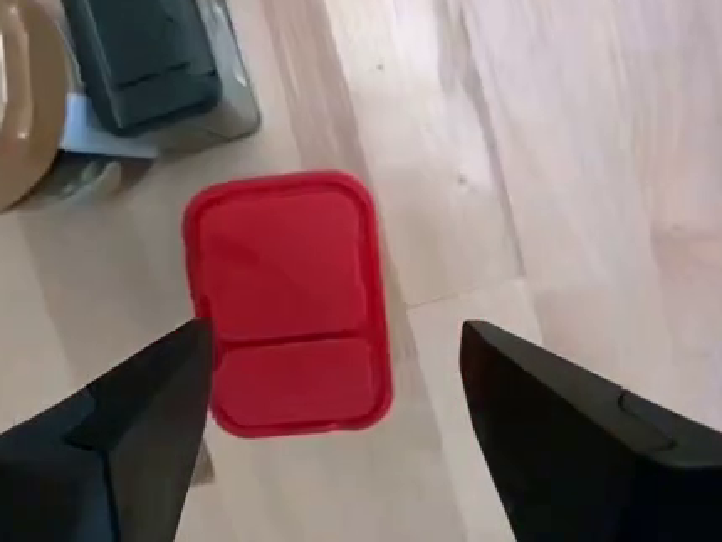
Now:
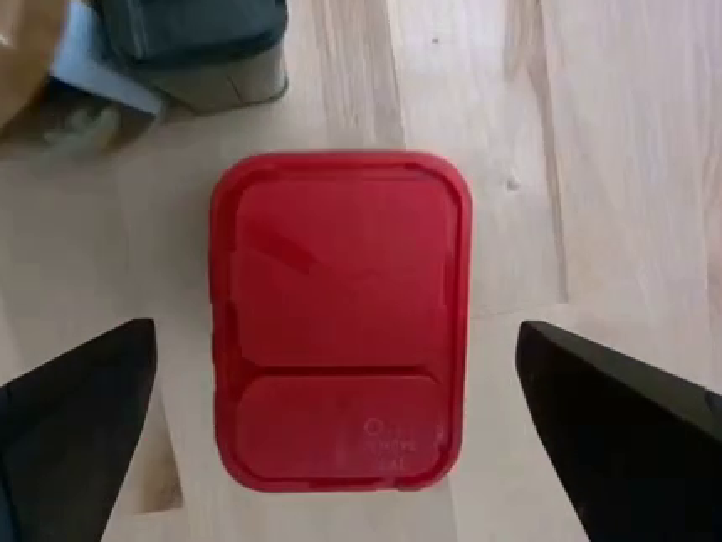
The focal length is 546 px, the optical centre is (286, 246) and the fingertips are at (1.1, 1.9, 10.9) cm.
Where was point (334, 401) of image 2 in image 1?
[289, 363]
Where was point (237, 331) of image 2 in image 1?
[211, 317]
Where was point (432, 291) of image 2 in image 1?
[349, 273]
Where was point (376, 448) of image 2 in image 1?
[325, 397]
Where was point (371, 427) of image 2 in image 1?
[319, 380]
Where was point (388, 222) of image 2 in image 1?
[312, 224]
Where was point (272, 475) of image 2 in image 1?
[250, 423]
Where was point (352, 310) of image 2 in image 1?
[292, 293]
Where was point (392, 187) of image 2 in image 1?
[312, 198]
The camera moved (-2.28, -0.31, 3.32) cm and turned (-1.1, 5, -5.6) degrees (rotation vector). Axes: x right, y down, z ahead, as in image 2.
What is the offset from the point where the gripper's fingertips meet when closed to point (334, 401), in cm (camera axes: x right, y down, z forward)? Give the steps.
In image 1: (289, 363)
Lens distortion: small
With the camera's turn undone = (289, 363) rotated by (1.1, -5, 5.6) degrees = (230, 350)
Shift in x = 230 - 334 = -104 px
Pixels from centre = 230 - 286 = -56 px
Depth = (focal length × move right - pixels from centre × move ahead) / shift = (546 × (-2.28) - (-56) × 3.32) / (-104) = (-1244.88 - (-185.92)) / (-104) = -1058.96 / (-104) = 10.2 cm
Right of the camera = (x - centre x) × depth / focal length = (334 - 286) × 10.2 / 546 = 0.9 cm
Down from the camera = (y - centre y) × depth / focal length = (401 - 246) × 10.2 / 546 = 2.9 cm
From the fingertips = (right, down, depth) - fingertips = (0.9, 2.9, 10.2) - (1.1, 1.9, 10.9) = (-0.2, 1.0, -0.7) cm
Between the fingers? yes
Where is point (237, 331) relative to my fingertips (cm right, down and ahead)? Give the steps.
In image 1: (211, 317)
Lens distortion: small
With the camera's turn undone = (211, 317) rotated by (1.1, -5, 5.6) degrees = (156, 297)
Shift in x = 156 - 237 = -81 px
Pixels from centre = 156 - 286 = -130 px
Depth = (focal length × move right - pixels from centre × move ahead) / shift = (546 × (-2.28) - (-130) × 3.32) / (-81) = (-1244.88 - (-431.6)) / (-81) = -813.28 / (-81) = 10.0 cm
Right of the camera = (x - centre x) × depth / focal length = (237 - 286) × 10.0 / 546 = -0.9 cm
Down from the camera = (y - centre y) × depth / focal length = (331 - 246) × 10.0 / 546 = 1.6 cm
From the fingertips = (right, down, depth) - fingertips = (-0.9, 1.6, 10.0) - (1.1, 1.9, 10.9) = (-2.0, -0.3, -0.9) cm
Between the fingers? yes
